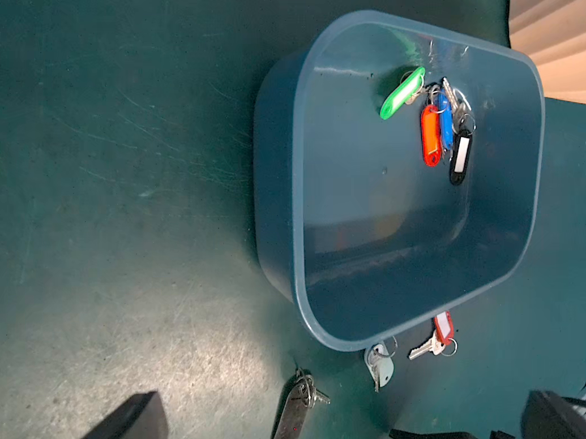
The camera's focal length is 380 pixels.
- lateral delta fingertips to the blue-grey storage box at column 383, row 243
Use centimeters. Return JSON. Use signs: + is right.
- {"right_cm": 3.0}
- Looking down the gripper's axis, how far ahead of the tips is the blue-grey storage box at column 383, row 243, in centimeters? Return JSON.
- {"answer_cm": 18.1}
